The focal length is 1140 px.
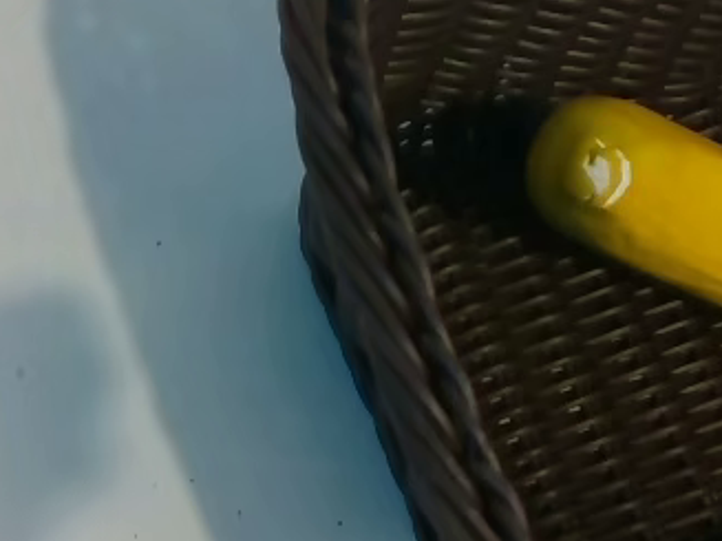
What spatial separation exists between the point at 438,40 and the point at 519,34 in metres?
0.03

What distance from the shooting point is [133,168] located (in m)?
0.35

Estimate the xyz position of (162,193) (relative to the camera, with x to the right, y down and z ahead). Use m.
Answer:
(-0.059, -0.023, 0.348)

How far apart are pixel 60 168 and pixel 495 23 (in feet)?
0.44

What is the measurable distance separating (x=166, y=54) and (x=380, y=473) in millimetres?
145

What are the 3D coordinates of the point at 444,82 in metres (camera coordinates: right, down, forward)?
(0.024, -0.054, 0.328)

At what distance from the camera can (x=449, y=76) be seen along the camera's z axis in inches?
12.80

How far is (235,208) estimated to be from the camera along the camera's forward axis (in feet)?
1.16

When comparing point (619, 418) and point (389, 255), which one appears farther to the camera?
point (619, 418)

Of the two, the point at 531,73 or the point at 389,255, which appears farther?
the point at 531,73

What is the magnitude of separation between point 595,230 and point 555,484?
0.07m

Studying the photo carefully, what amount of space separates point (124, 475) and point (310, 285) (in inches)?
3.07

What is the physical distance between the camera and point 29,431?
1.048 feet

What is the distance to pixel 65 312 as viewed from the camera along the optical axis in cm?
33.1

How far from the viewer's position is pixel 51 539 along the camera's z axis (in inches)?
12.34

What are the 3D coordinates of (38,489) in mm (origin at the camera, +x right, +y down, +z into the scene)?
(-87, 59, 316)

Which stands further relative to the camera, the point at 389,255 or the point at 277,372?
the point at 277,372

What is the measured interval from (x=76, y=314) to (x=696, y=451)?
18.7 centimetres

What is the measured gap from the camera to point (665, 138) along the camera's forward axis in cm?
30.8

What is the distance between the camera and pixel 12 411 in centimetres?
32.0

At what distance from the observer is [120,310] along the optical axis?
335 mm
